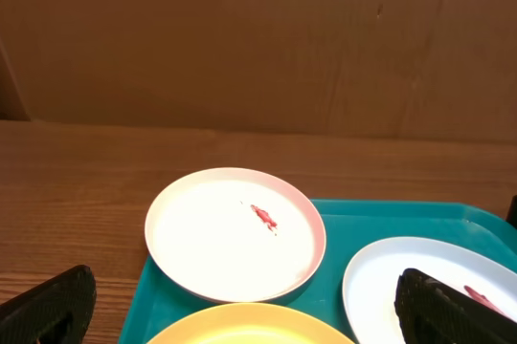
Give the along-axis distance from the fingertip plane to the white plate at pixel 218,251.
It's 17.9 cm.
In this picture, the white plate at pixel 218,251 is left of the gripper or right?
Confirmed: left.
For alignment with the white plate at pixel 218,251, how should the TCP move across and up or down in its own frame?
The gripper should go 2.8 cm to the left and 14.0 cm down.
